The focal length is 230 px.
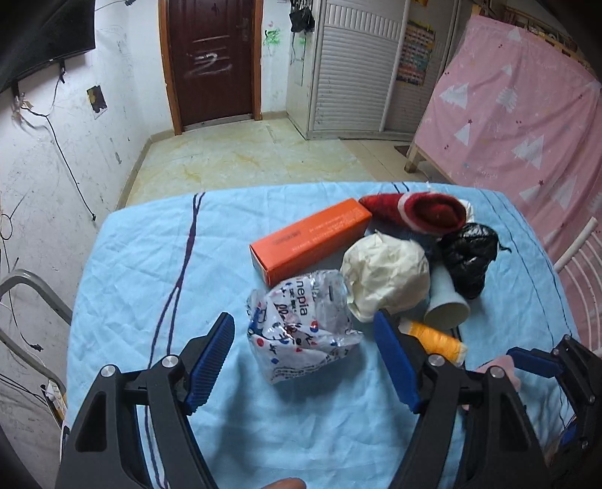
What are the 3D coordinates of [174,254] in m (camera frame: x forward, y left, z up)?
(0.160, 0.099, 0.002)

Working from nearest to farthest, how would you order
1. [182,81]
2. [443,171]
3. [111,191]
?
[111,191] < [443,171] < [182,81]

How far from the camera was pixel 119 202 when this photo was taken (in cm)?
115.4

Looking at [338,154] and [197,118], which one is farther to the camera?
[197,118]

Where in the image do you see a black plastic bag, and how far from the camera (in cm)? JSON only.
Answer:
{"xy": [468, 259], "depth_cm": 13.3}

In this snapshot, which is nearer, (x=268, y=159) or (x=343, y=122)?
(x=268, y=159)

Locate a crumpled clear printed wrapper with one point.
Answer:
[301,323]

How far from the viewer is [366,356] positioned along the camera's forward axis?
5.08 inches

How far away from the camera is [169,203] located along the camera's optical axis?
190 mm

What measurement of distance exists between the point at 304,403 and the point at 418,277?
9.6cm

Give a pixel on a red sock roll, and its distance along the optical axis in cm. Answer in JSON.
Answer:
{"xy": [424, 213], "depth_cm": 13.2}

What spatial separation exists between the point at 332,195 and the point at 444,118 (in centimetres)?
155.1

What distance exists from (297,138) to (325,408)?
203.5 centimetres

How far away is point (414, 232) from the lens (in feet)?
0.48

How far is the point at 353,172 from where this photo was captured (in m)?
1.55

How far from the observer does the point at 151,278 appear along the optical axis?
14.6 cm

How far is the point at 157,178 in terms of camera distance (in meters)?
1.42

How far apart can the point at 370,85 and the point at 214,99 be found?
1.45m

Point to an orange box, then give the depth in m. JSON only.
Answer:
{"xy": [309, 239], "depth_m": 0.149}

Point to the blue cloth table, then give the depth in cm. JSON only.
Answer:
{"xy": [158, 271], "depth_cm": 15.0}

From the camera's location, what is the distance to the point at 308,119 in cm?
165.4

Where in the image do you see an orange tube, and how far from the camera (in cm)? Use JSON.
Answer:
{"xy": [433, 336], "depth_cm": 12.4}

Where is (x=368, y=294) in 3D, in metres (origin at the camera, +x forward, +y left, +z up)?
(0.123, -0.037, -0.021)
